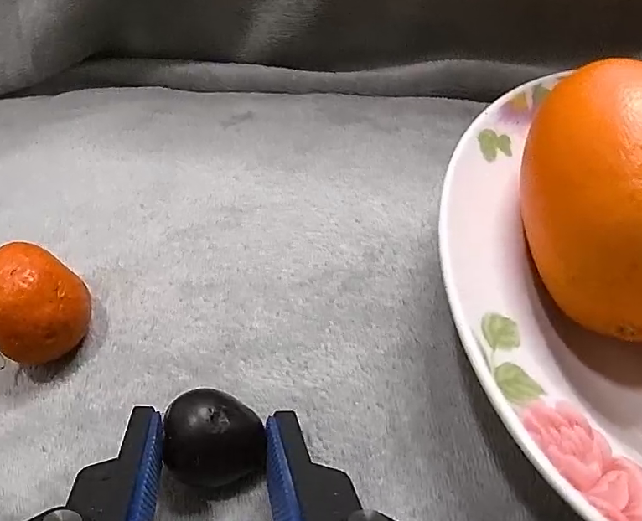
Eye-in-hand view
<question>How far back from the lens is the point at (178, 423)?</question>
<answer>4.3 inches.</answer>
<question>Depth to the point at (36, 193), please.</question>
<answer>8.5 inches.</answer>
<question>Does the point at (33, 368) or the point at (128, 34) sit farther from the camera?</question>
<answer>The point at (128, 34).</answer>
<question>distance camera the point at (380, 362)</question>
<answer>5.5 inches.</answer>
<question>camera to the point at (266, 326) distance pls</question>
<answer>5.9 inches.</answer>
<question>Tell me how far it is between the point at (178, 423) and the point at (330, 403).</question>
<answer>1.6 inches.</answer>
